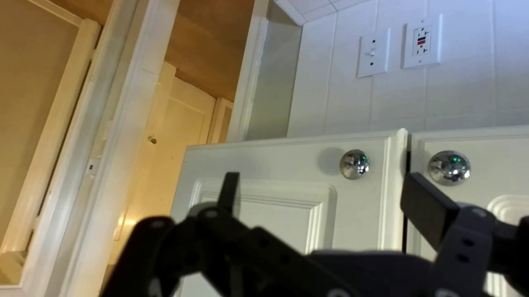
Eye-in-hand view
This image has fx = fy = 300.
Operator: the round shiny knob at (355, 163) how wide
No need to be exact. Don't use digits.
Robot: three centimetres
